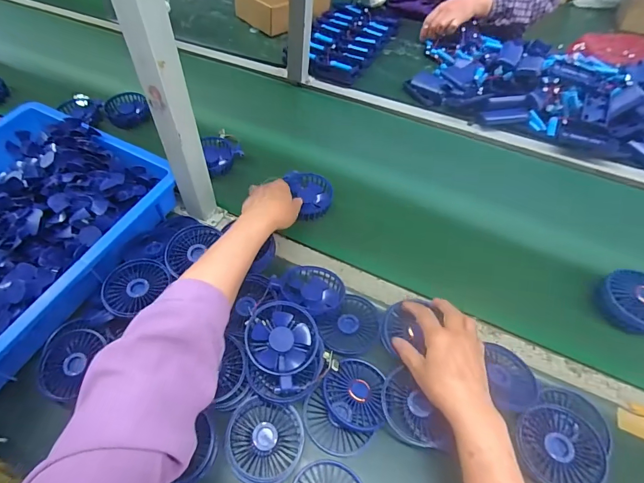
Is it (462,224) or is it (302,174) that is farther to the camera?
(462,224)

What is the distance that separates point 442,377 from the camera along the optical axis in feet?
1.356

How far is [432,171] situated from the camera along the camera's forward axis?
0.731 meters

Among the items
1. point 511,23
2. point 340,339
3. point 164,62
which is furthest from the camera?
point 511,23

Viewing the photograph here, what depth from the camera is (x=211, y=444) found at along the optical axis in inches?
16.11

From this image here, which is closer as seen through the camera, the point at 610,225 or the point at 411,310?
the point at 411,310

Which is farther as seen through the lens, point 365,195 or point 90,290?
point 365,195

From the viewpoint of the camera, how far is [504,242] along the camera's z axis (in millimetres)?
727

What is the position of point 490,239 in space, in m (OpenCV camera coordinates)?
(0.306, -0.003, 0.730)

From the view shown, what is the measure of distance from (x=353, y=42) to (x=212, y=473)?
0.897 meters

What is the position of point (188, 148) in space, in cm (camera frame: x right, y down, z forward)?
(-18.3, -12.7, 49.2)

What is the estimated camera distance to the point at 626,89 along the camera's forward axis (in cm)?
76.2

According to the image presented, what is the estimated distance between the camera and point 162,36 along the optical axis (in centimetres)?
38.3

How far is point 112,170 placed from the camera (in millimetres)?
564

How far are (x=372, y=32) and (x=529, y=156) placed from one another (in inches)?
19.26

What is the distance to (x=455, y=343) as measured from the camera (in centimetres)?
42.6

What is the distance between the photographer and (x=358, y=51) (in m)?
0.878

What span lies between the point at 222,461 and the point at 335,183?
499mm

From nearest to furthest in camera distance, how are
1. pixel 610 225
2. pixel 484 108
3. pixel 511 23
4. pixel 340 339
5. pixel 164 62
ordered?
pixel 164 62 → pixel 340 339 → pixel 610 225 → pixel 484 108 → pixel 511 23

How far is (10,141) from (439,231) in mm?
799

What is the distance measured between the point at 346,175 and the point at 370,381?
15.79 inches

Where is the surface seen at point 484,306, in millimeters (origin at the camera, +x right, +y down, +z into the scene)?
(301, 122, 742)

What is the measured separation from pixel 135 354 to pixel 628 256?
0.789 m
